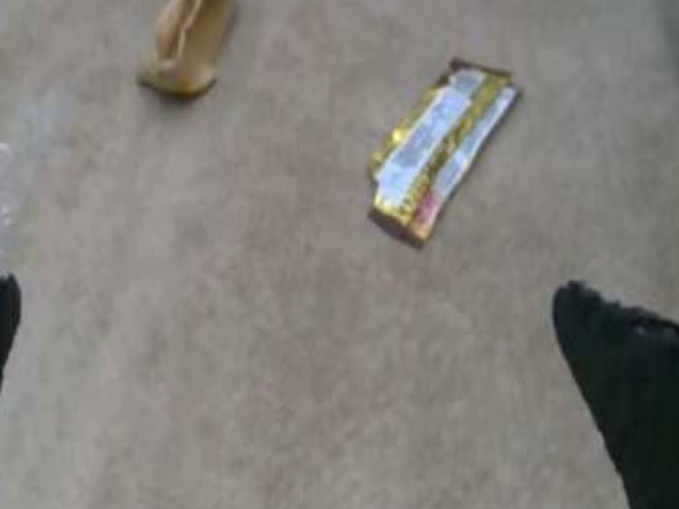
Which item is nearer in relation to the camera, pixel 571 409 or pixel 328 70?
pixel 571 409

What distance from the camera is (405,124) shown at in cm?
62.7

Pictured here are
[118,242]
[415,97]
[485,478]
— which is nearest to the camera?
[485,478]

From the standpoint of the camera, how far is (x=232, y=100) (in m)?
0.655

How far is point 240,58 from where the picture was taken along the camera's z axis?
2.289ft

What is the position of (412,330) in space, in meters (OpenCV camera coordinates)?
(0.052, 0.043, 0.503)

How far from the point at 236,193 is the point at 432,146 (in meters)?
0.176

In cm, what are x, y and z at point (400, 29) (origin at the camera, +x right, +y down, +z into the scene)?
(6.1, -18.0, 73.7)

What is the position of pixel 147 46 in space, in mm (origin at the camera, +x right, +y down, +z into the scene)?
(-211, -171, 707)

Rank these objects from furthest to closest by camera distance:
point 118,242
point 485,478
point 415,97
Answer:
point 415,97
point 118,242
point 485,478

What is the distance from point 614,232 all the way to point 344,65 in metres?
0.282

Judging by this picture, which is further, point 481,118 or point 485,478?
point 481,118

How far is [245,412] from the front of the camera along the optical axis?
45.3cm

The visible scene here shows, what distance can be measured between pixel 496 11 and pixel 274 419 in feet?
1.541

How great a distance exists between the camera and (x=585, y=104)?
0.668 m

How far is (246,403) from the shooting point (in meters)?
0.458

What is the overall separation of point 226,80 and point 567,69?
340 millimetres

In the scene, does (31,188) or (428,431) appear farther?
(31,188)

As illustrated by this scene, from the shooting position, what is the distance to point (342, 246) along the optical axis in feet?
1.798

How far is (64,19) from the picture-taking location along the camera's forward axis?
73.6 centimetres

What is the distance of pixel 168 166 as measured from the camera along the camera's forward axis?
59.6cm

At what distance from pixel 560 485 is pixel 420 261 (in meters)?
0.167

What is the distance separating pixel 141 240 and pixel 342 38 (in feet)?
0.969
